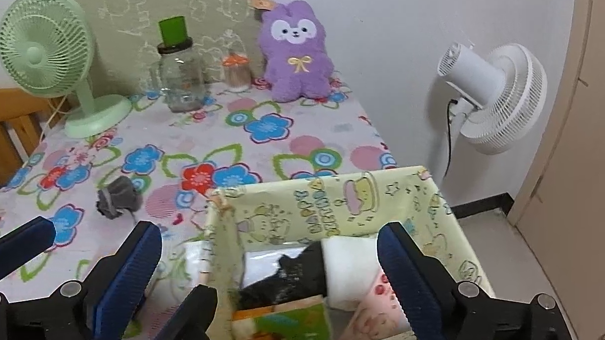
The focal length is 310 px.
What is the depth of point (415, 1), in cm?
63.2
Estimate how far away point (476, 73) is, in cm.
55.1
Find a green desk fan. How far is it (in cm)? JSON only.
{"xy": [62, 61], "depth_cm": 44.2}
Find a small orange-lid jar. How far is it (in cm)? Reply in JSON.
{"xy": [236, 73], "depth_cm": 63.2}
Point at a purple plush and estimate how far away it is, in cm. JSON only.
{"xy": [296, 54], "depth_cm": 56.9}
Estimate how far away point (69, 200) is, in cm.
40.6
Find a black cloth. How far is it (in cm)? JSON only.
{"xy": [291, 275], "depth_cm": 24.1}
